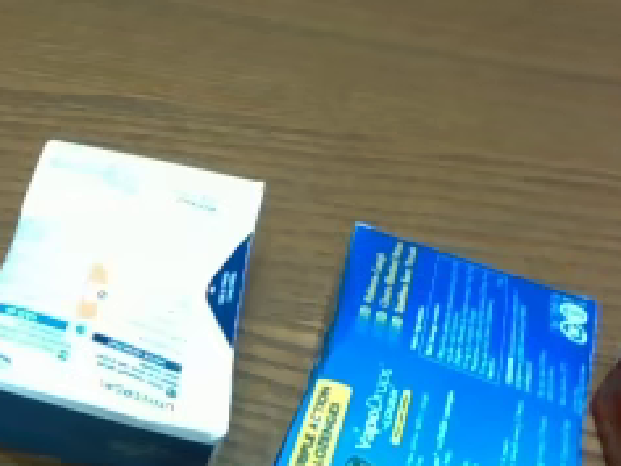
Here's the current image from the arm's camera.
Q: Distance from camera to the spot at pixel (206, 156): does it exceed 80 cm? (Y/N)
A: N
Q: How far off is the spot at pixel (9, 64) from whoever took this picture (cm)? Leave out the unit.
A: 39.4
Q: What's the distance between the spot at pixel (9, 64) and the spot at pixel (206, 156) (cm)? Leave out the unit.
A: 11.2
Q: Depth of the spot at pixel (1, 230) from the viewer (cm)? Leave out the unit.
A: 31.5
